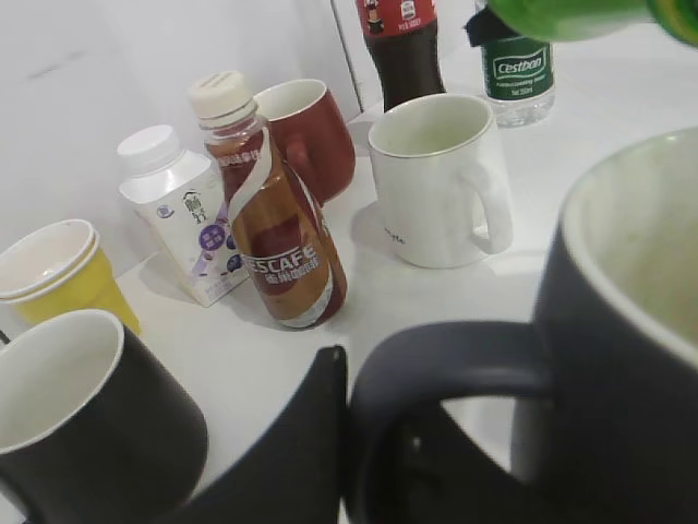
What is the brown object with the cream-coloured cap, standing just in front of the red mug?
a Nescafe coffee bottle
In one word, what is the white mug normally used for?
drinking
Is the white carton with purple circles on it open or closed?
closed
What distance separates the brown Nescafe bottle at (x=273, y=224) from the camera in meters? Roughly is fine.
The brown Nescafe bottle at (x=273, y=224) is at a depth of 0.31 m.
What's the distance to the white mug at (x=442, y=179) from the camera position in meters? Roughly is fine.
The white mug at (x=442, y=179) appears at a camera distance of 0.32 m.
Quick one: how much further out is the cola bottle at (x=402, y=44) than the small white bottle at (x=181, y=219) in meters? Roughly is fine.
The depth of the cola bottle at (x=402, y=44) minus the depth of the small white bottle at (x=181, y=219) comes out to 0.07 m.
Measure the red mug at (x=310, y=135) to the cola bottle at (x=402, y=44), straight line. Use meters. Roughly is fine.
The vector from the red mug at (x=310, y=135) to the cola bottle at (x=402, y=44) has a length of 0.10 m.
